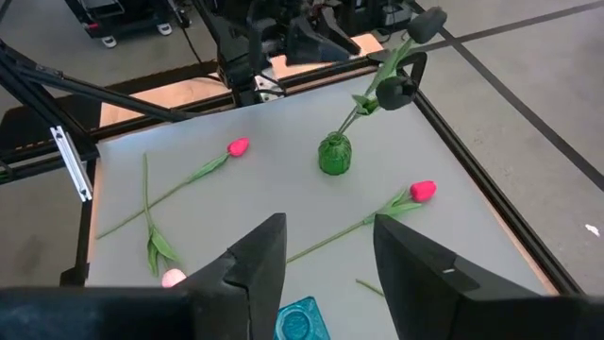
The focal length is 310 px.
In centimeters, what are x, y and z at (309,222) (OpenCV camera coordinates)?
(1.1, 9.0, 54.7)

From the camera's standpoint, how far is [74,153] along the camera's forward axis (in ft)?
1.980

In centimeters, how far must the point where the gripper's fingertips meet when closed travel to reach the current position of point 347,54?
31.4

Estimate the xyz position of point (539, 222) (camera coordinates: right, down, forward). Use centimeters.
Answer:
(107.4, 22.9, 137.0)

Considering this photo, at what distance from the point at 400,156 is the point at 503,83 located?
5.790ft

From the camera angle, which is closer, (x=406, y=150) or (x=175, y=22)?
(x=406, y=150)

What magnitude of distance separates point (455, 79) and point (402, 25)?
661mm

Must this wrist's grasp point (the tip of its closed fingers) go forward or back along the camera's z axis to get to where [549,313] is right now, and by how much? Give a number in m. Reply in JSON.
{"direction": "back", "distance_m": 0.070}

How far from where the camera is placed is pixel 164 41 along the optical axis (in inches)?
93.34

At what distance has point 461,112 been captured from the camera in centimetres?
178.5

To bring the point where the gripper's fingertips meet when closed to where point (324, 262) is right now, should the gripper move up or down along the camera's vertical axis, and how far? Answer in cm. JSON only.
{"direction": "down", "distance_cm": 13.1}

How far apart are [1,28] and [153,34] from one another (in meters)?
1.421

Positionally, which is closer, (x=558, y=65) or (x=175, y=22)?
(x=558, y=65)

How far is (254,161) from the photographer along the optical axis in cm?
62.9

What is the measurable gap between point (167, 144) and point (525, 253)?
27.86 inches

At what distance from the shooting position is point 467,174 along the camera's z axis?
1.901ft

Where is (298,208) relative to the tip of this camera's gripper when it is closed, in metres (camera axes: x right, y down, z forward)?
(-0.019, 0.048, 0.455)

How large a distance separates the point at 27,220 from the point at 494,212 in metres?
2.013

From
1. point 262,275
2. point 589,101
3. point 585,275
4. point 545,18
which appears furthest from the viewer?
point 545,18

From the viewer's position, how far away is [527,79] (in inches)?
75.61

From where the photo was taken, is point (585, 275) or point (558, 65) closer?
point (585, 275)

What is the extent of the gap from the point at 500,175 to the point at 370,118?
121.3 cm

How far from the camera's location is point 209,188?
1.966 feet

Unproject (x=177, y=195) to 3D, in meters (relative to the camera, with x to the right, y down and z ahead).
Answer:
(-0.246, 0.045, 0.595)

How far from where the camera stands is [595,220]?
135.3 cm

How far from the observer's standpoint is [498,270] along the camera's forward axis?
478 millimetres

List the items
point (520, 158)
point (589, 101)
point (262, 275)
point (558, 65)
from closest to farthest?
point (262, 275) → point (520, 158) → point (589, 101) → point (558, 65)
